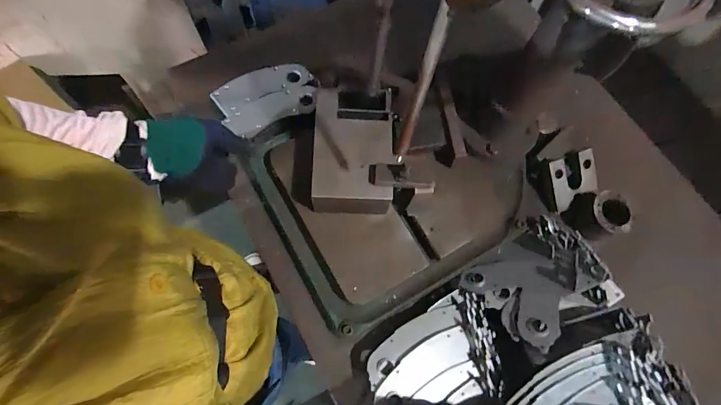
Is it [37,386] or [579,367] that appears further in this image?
[579,367]

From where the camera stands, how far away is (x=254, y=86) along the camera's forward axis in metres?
0.670

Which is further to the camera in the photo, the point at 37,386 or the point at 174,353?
the point at 174,353

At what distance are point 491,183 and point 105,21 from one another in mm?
968

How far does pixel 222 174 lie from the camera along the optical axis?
62.7cm

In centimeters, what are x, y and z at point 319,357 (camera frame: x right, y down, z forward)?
(-6.7, 25.3, 60.3)

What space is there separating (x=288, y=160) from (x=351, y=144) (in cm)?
12.9

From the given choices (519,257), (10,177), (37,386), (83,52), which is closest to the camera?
(37,386)

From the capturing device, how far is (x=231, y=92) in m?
0.665

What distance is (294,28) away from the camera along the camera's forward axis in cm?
74.9

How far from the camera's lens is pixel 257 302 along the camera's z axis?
1.407 feet

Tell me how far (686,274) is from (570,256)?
30.2 cm

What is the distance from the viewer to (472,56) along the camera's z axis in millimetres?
755

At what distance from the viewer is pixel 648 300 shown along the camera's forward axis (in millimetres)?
706

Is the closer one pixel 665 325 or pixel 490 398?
pixel 490 398

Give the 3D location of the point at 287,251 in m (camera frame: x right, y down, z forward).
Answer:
(-0.127, 0.086, 0.641)

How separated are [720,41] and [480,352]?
1.028 meters

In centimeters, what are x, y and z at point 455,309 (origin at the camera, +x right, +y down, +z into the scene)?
(15.1, 17.1, 58.9)

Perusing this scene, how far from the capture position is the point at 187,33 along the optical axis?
1056 millimetres

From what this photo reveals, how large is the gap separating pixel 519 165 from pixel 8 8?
1086 mm

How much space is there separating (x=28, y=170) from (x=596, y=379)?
24.48 inches

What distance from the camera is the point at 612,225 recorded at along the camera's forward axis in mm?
613

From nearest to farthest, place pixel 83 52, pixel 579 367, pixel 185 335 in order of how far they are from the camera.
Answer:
pixel 185 335 < pixel 579 367 < pixel 83 52
